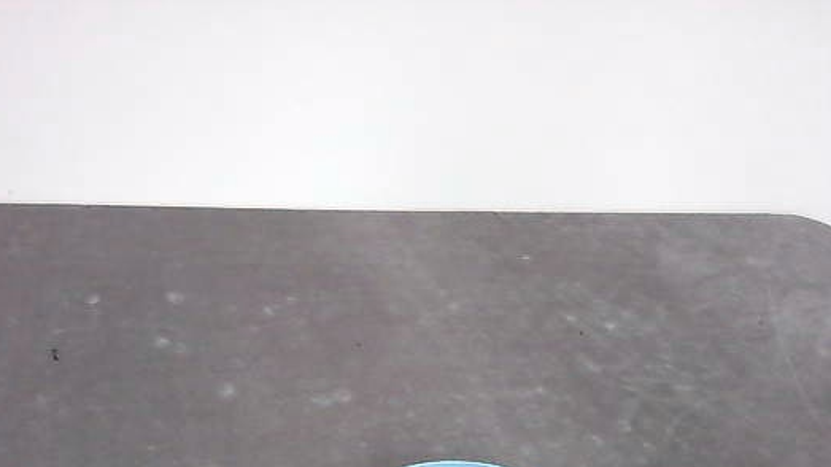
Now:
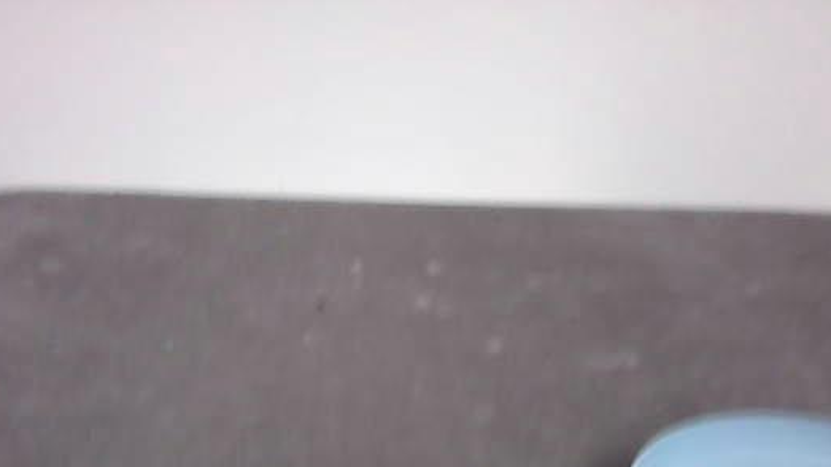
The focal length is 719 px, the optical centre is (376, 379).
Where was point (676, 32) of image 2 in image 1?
[393, 56]
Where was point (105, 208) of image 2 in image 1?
out of view
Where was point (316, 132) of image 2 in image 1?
[44, 137]
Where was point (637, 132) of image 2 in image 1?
[366, 144]
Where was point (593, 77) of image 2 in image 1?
[322, 93]
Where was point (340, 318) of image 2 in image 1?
[76, 367]
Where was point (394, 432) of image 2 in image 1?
out of view
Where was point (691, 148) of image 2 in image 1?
[413, 158]
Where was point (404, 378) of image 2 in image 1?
[139, 436]
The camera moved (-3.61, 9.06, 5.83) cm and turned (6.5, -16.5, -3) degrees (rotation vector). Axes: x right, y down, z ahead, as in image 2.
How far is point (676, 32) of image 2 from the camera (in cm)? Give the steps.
Same point in image 1: (393, 56)
Lens distortion: small
Corrected for the turn = (393, 56) rotated by (-6.5, 16.5, 3) degrees = (618, 143)
Parallax in y = 143 − 32 = 111 px
Pixels from centre = 143 − 379 = -236 px
Depth = (focal length × move down − pixels from centre × move ahead) / parallax = (719 × 9.06 − (-236) × 5.83) / 111 = (6514.14 − (-1375.88)) / 111 = 7890.02 / 111 = 71.1 cm
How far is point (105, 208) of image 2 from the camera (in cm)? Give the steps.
Same point in image 1: out of view, so can't triangulate
Depth ≈ 69.4 cm
